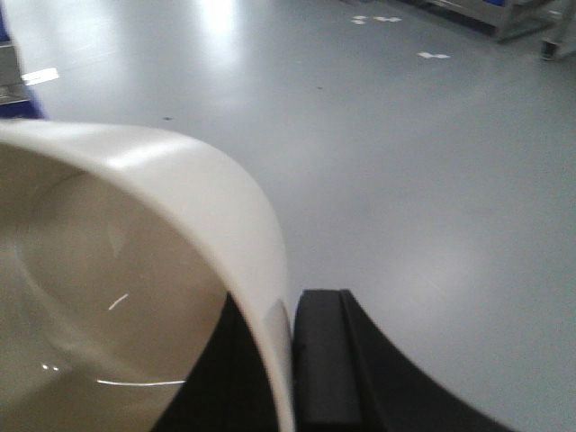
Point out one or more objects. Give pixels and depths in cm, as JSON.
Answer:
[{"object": "white bin", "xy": [181, 207], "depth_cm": 9.6}]

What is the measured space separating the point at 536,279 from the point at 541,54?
152.4 cm

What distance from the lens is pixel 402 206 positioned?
1.55 metres

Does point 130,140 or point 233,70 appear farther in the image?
point 233,70

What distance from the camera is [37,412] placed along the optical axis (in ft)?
0.55

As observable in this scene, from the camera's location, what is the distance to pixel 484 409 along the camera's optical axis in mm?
1108

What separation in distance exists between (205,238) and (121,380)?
114mm

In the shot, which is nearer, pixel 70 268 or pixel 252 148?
pixel 70 268

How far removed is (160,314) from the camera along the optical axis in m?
0.17

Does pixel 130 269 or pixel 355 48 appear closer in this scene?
pixel 130 269

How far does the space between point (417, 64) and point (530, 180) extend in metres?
0.94

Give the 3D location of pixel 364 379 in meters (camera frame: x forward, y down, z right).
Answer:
(0.081, 0.032, 0.014)

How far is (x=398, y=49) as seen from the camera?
2409 mm

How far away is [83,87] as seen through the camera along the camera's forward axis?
87.17 inches

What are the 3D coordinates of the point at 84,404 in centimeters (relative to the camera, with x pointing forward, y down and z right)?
(17.4, 7.9, -7.9)

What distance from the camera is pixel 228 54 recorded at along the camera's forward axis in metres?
2.44

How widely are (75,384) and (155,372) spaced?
0.105ft

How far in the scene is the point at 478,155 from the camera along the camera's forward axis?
1.74 meters
